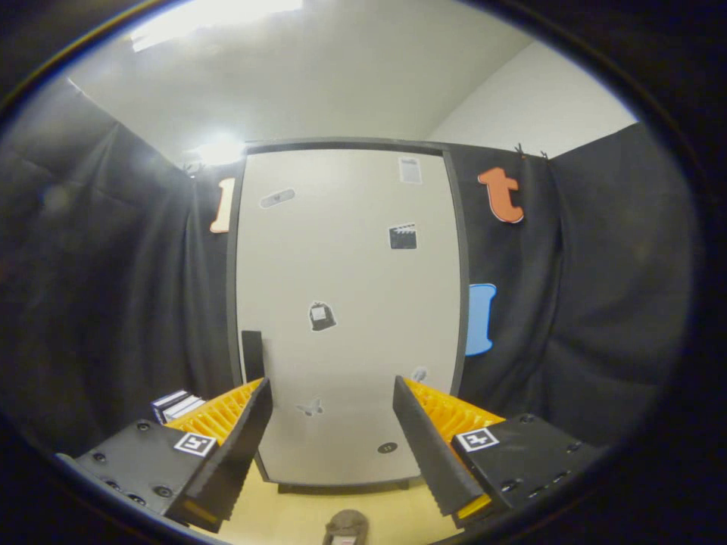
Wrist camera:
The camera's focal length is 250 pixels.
The camera is separated from the tall shoe cabinet seen at [349, 302] by 350 mm.
Along the camera's viewing axis, the spot at pixel [276, 122] is 1673 mm out.
The z-distance from the camera to the dark vertical handle seen at [252, 354] is 315 mm.
The spot at pixel [126, 238] sits 594 mm from the camera.
